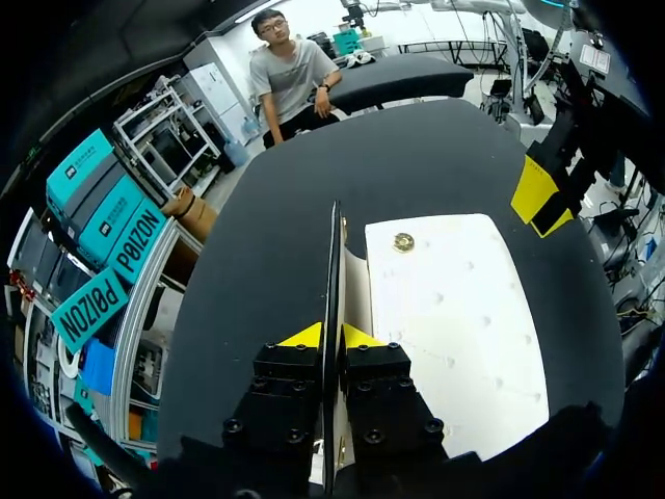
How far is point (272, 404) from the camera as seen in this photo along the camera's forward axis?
0.198ft

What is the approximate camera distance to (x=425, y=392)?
0.443 feet

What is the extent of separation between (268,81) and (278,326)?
1386 millimetres

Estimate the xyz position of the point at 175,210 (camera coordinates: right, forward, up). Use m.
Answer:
(-0.703, 0.795, 0.167)

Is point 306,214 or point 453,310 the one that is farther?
point 306,214

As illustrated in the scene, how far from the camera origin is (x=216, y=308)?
0.316 m

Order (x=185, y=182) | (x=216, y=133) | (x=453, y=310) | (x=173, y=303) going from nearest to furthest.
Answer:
(x=453, y=310), (x=173, y=303), (x=185, y=182), (x=216, y=133)

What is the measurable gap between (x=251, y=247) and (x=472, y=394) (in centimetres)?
37.3

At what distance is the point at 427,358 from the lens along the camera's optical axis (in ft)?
0.500

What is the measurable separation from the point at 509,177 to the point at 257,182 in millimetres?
550

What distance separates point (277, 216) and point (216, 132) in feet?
12.732

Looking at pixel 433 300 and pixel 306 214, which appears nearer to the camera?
pixel 433 300

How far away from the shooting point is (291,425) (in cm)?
5.1

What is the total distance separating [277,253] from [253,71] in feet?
4.376

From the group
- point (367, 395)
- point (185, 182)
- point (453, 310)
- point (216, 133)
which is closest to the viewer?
point (367, 395)

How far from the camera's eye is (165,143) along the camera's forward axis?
2.174 metres

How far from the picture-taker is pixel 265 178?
521 millimetres

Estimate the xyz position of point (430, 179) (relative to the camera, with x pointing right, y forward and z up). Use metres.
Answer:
(0.152, 0.303, 0.105)

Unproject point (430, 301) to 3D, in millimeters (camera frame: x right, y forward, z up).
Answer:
(89, 181, -49)

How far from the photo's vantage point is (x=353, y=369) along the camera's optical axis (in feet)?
0.249

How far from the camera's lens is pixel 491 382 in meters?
0.119

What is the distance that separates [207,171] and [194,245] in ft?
10.057
